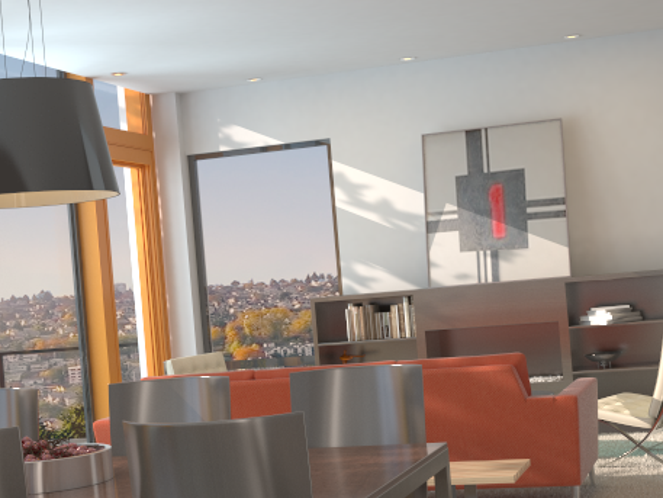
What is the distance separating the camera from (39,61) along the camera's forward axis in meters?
9.88

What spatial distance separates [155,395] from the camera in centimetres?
471

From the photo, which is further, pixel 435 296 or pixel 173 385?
pixel 435 296

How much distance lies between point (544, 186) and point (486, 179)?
498 mm

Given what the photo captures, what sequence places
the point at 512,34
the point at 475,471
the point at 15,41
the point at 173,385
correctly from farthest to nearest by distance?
the point at 512,34, the point at 15,41, the point at 475,471, the point at 173,385

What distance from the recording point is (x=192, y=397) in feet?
15.4

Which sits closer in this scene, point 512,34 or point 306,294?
point 512,34

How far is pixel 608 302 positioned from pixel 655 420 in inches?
133

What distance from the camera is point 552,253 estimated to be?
10.7 meters

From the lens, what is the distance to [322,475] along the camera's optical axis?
3.71 meters

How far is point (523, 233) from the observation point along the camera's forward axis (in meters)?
10.8

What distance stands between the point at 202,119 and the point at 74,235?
6.31ft

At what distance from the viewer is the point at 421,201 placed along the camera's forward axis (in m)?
11.3

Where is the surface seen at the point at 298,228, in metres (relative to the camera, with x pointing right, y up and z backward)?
(-0.30, 0.18, -11.74)

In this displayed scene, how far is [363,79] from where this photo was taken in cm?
1148

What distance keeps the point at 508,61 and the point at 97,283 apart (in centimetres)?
397

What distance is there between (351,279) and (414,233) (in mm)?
705

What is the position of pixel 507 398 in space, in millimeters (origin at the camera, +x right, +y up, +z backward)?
(854, -728, -6248)

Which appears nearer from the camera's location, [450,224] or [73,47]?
[73,47]

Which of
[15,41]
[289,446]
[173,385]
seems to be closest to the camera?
[289,446]

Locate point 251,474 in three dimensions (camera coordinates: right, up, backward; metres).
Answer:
(-0.19, -0.52, -2.98)

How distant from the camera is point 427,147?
11154 mm

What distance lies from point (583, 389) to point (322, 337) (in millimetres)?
4746
